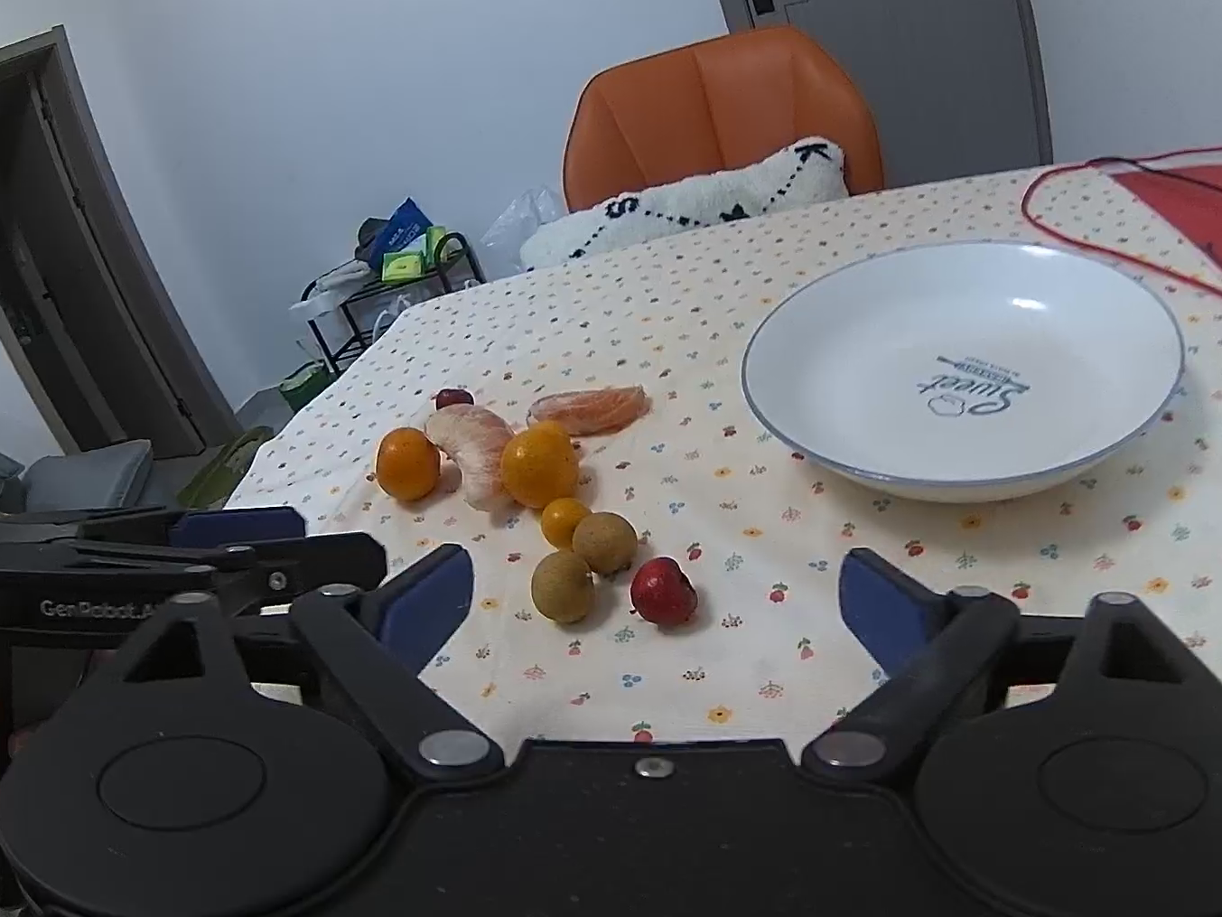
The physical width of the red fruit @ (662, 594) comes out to 22 millimeters.
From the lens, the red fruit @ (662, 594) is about 240 millimeters away.
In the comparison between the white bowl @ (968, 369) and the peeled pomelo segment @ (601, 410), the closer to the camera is the white bowl.
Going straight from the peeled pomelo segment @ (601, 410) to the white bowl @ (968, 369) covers 198 millimeters.
